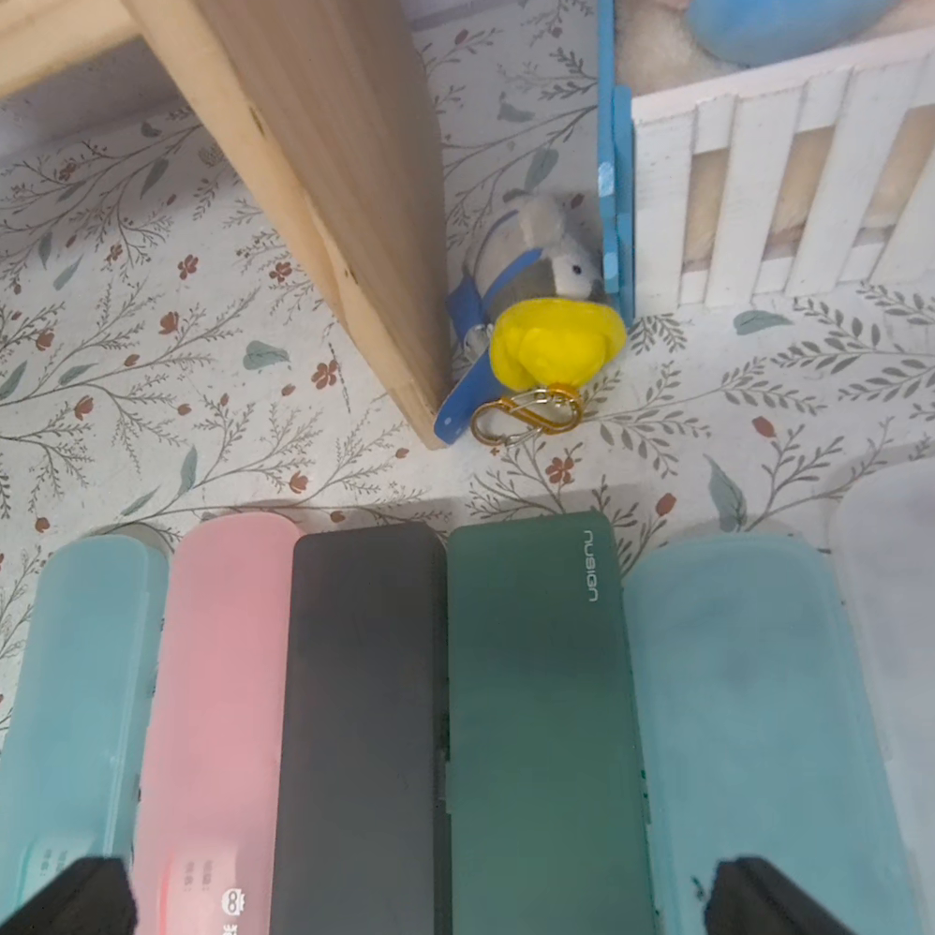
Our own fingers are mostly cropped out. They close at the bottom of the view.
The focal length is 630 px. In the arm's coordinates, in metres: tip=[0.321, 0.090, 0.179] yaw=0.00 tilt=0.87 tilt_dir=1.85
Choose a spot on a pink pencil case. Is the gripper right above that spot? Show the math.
Pink pencil case: at (210, 767)
Spot straight below the gripper: (551, 839)
Offset right in the picture ≈ -0.157 m
Offset up in the picture ≈ 0.024 m
Picture right, in the arm's axes = (cos(yaw), sin(yaw)) = (cos(0.00), sin(0.00)) = (1.000, 0.000)
Picture up, in the arm's axes = (-sin(yaw), cos(yaw)) = (0.000, 1.000)
Move = offset right × picture right + offset up × picture up = -0.157 × (1.000, 0.000) + 0.024 × (0.000, 1.000) = (-0.157, 0.024) m
New position = tip + move = (0.321, 0.090) + (-0.157, 0.024) = (0.164, 0.114) m
Length of the move = √((-0.157)² + 0.024²) = 0.159 m
Lined up (within 0.02 m)? 0.159 ≥ 0.02, so no
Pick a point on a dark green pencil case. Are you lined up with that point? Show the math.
Dark green pencil case: at (546, 794)
Spot straight below the gripper: (551, 839)
Offset right in the picture ≈ -0.001 m
Offset up in the picture ≈ 0.014 m
Picture right, in the arm's axes = (cos(yaw), sin(yaw)) = (cos(0.00), sin(0.00)) = (1.000, 0.000)
Picture up, in the arm's axes = (-sin(yaw), cos(yaw)) = (0.000, 1.000)
Move = offset right × picture right + offset up × picture up = -0.001 × (1.000, 0.000) + 0.014 × (0.000, 1.000) = (-0.001, 0.014) m
New position = tip + move = (0.321, 0.090) + (-0.001, 0.014) = (0.320, 0.104) m
Length of the move = √((-0.001)² + 0.014²) = 0.014 m
Lined up (within 0.02 m)? 0.014 < 0.02, so yes
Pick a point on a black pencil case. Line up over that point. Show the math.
Black pencil case: at (356, 804)
Spot straight below the gripper: (551, 839)
Offset right in the picture ≈ -0.075 m
Offset up in the picture ≈ 0.010 m
Picture right, in the arm's axes = (cos(yaw), sin(yaw)) = (cos(0.00), sin(0.00)) = (1.000, 0.000)
Picture up, in the arm's axes = (-sin(yaw), cos(yaw)) = (0.000, 1.000)
Move = offset right × picture right + offset up × picture up = -0.075 × (1.000, 0.000) + 0.010 × (0.000, 1.000) = (-0.075, 0.010) m
New position = tip + move = (0.321, 0.090) + (-0.075, 0.010) = (0.246, 0.100) m
Length of the move = √((-0.075)² + 0.010²) = 0.076 m
Lined up before moving (within 0.02 m)? 0.076 ≥ 0.02, so no
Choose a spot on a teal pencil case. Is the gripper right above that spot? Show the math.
Teal pencil case: at (74, 719)
Spot straight below the gripper: (551, 839)
Offset right in the picture ≈ -0.237 m
Offset up in the picture ≈ 0.045 m
Picture right, in the arm's axes = (cos(yaw), sin(yaw)) = (cos(0.00), sin(0.00)) = (1.000, 0.000)
Picture up, in the arm's axes = (-sin(yaw), cos(yaw)) = (0.000, 1.000)
Move = offset right × picture right + offset up × picture up = -0.237 × (1.000, 0.000) + 0.045 × (0.000, 1.000) = (-0.237, 0.045) m
New position = tip + move = (0.321, 0.090) + (-0.237, 0.045) = (0.084, 0.135) m
Length of the move = √((-0.237)² + 0.045²) = 0.241 m
Lined up (within 0.02 m)? 0.241 ≥ 0.02, so no
